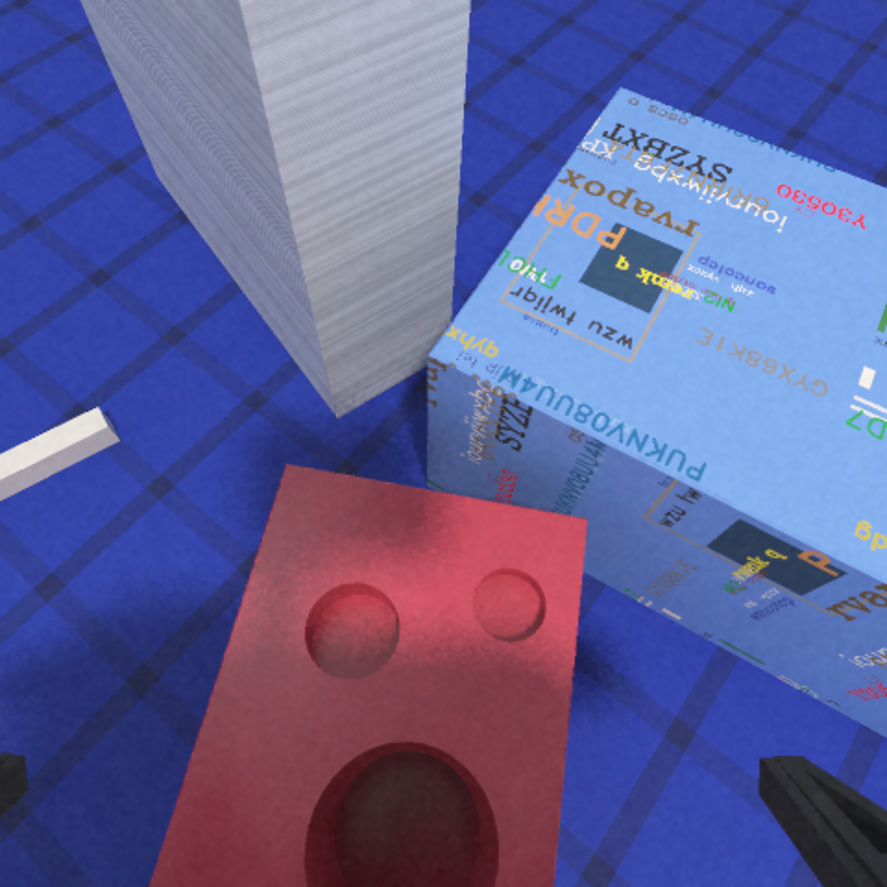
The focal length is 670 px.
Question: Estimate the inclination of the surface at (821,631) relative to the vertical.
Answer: 0°

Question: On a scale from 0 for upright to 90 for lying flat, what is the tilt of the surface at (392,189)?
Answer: 0°

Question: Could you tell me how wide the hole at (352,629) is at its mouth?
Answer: 2.2 cm

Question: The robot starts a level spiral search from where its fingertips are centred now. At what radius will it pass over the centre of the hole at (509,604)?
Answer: 4.4 cm

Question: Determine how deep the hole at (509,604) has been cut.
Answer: 0.6 cm

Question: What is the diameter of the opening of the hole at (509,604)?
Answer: 1.8 cm

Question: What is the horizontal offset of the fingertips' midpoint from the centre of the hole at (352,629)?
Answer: 3.3 cm

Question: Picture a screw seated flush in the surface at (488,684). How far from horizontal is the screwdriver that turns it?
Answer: 90°

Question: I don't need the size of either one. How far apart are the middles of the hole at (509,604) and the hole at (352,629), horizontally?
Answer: 3.8 cm

